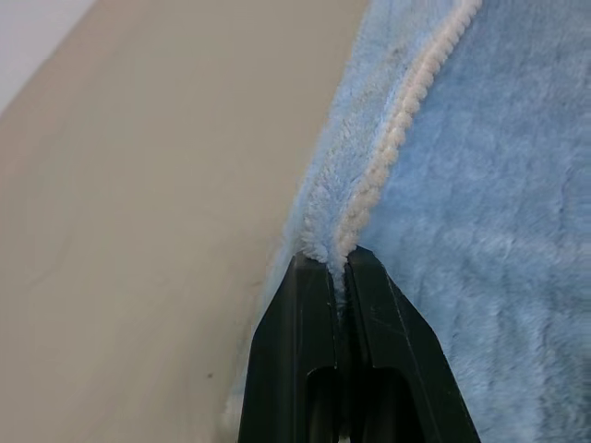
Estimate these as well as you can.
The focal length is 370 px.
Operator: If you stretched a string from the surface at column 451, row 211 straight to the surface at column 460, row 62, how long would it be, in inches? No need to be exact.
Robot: 2in.
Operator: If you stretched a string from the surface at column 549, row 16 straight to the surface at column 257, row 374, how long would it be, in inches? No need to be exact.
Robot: 6in.
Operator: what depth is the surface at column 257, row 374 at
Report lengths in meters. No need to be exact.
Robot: 0.06m.
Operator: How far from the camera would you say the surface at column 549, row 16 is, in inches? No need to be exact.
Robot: 5in.
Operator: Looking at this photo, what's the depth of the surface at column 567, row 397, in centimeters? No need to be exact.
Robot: 7cm.
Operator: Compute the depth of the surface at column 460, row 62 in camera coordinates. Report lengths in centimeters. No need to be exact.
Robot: 12cm.
